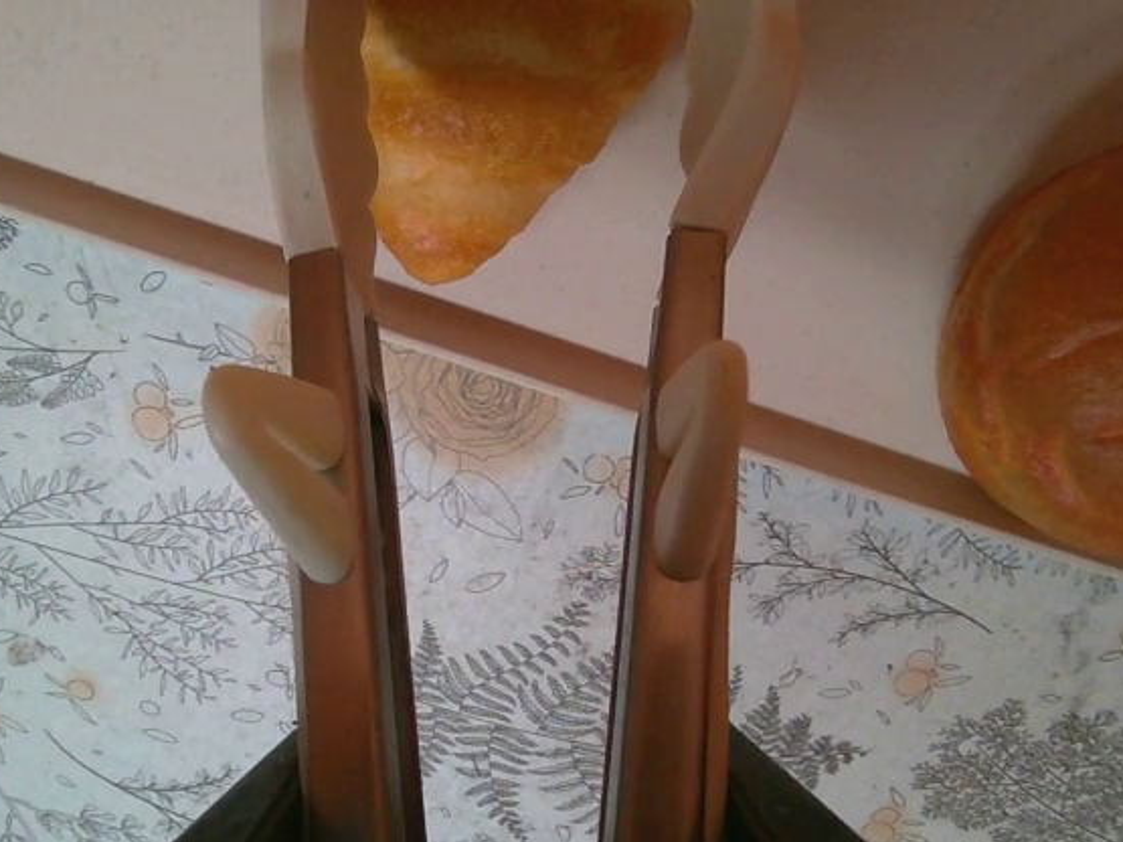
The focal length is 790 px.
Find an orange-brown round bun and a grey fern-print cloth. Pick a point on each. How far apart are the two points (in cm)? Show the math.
Orange-brown round bun: at (1039, 343), depth: about 14.9 cm
Grey fern-print cloth: at (67, 602), depth: about 23.3 cm
Gap across the image: about 23.9 cm
Depth gap = 23.3 - 14.9 = 8.4 cm
Straight-line distance = sqrt(gap across the image^2 + depth gap^2) = sqrt(23.9^2 + 8.4^2) = 25.3 cm
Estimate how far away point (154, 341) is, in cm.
19.9
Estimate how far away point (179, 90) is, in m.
0.172
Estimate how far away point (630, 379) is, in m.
0.190
